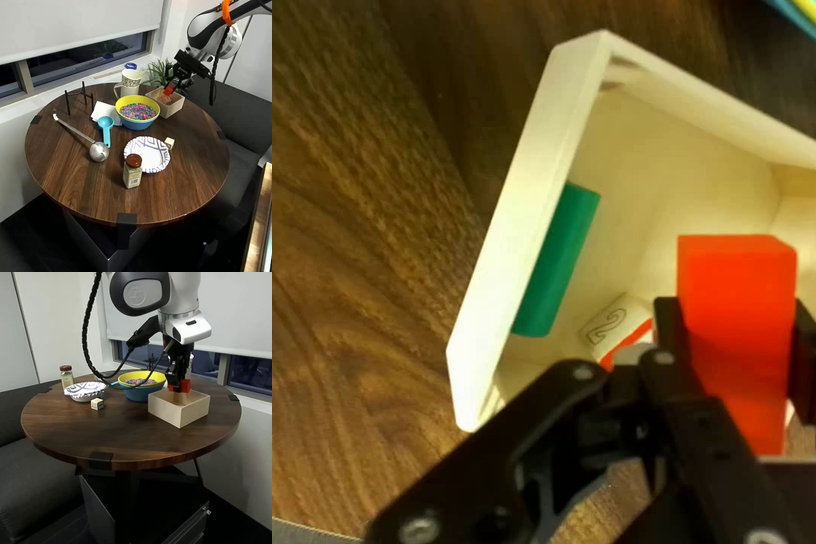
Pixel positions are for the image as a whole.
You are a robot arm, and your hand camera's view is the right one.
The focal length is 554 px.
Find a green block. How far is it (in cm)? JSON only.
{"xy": [558, 261], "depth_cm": 21.5}
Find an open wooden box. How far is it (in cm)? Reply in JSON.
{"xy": [515, 214], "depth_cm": 19.6}
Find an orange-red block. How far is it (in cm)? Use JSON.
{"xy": [738, 288], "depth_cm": 14.7}
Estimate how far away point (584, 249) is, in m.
0.241
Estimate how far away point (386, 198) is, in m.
0.210
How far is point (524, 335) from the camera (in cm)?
22.1
